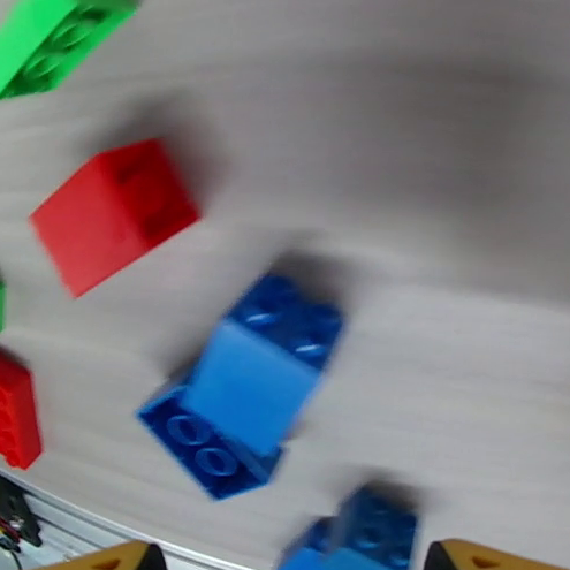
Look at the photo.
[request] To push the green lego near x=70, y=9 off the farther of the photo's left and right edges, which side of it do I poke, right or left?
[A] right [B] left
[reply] B
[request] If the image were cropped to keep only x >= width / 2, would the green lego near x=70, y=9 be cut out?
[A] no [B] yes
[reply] B
